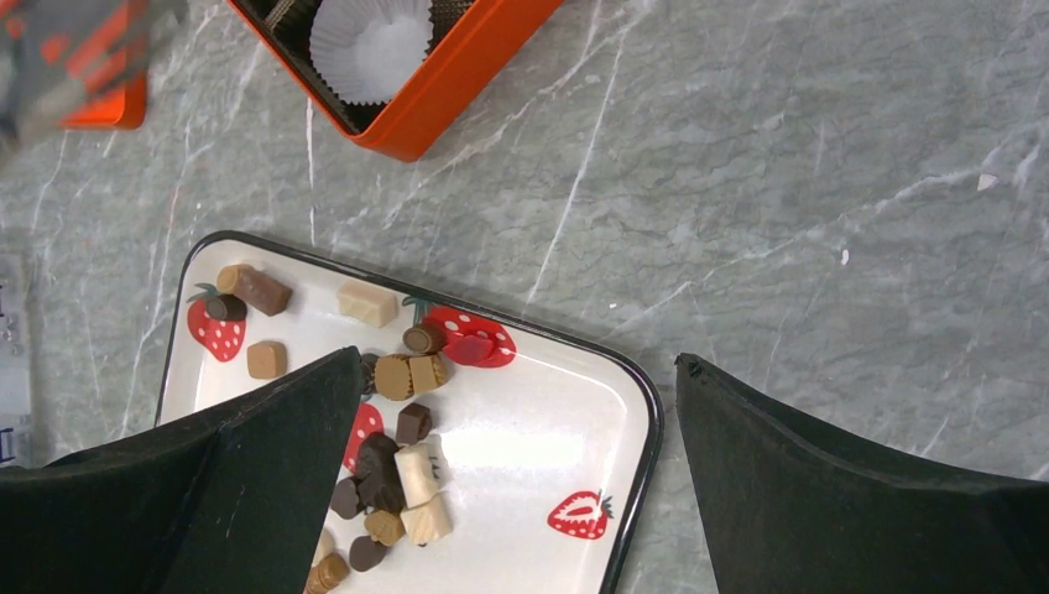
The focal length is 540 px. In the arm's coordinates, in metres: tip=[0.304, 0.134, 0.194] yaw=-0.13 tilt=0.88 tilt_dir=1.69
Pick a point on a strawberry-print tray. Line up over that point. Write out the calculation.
Strawberry-print tray: pixel (544, 438)
Where the gripper would land: (613, 317)
Gap right in the image ≈ -0.041 m
Gap up in the image ≈ -0.076 m
Image right, in the arm's axes = (cos(yaw), sin(yaw)) = (cos(-0.13), sin(-0.13)) = (0.992, -0.130)
Image up, in the arm's axes = (-sin(yaw), cos(yaw)) = (0.130, 0.992)
Move = gap right · image right + gap up · image up = -0.041 · (0.992, -0.130) + (-0.076) · (0.130, 0.992) = (-0.051, -0.070) m
New position = tip + move = (0.304, 0.134) + (-0.051, -0.070) = (0.253, 0.064) m
Distance to move = √((-0.051)² + (-0.070)²) = 0.087 m
Lined up already (within 0.02 m)? 0.087 ≥ 0.02, so no
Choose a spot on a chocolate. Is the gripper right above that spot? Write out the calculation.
Chocolate: pixel (241, 281)
Where the gripper would land: (613, 317)
Gap right in the image ≈ -0.257 m
Gap up in the image ≈ 0.021 m
Image right, in the arm's axes = (cos(yaw), sin(yaw)) = (cos(-0.13), sin(-0.13)) = (0.992, -0.130)
Image up, in the arm's axes = (-sin(yaw), cos(yaw)) = (0.130, 0.992)
Move = gap right · image right + gap up · image up = -0.257 · (0.992, -0.130) + 0.021 · (0.130, 0.992) = (-0.252, 0.054) m
New position = tip + move = (0.304, 0.134) + (-0.252, 0.054) = (0.052, 0.188) m
Distance to move = √((-0.252)² + 0.054²) = 0.258 m
Lined up (within 0.02 m)? 0.258 ≥ 0.02, so no
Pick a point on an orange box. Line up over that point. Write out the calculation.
Orange box: pixel (398, 129)
Where the gripper would land: (613, 317)
Gap right in the image ≈ -0.117 m
Gap up in the image ≈ 0.110 m
Image right, in the arm's axes = (cos(yaw), sin(yaw)) = (cos(-0.13), sin(-0.13)) = (0.992, -0.130)
Image up, in the arm's axes = (-sin(yaw), cos(yaw)) = (0.130, 0.992)
Move = gap right · image right + gap up · image up = -0.117 · (0.992, -0.130) + 0.110 · (0.130, 0.992) = (-0.102, 0.124) m
New position = tip + move = (0.304, 0.134) + (-0.102, 0.124) = (0.202, 0.258) m
Distance to move = √((-0.102)² + 0.124²) = 0.161 m
Lined up already (within 0.02 m)? 0.161 ≥ 0.02, so no
